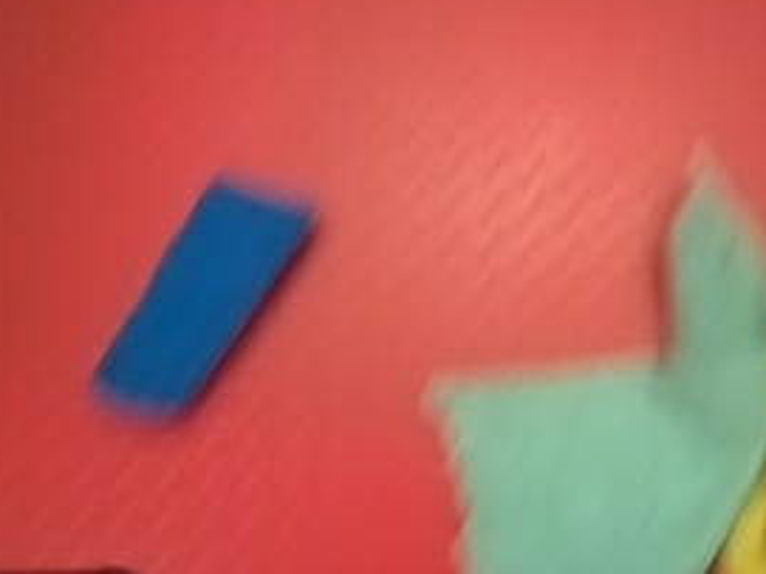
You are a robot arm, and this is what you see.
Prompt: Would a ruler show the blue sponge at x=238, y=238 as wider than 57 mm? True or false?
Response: false

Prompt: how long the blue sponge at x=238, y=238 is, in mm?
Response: Maybe 67 mm.

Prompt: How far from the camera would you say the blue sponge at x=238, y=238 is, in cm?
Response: Around 24.8 cm.

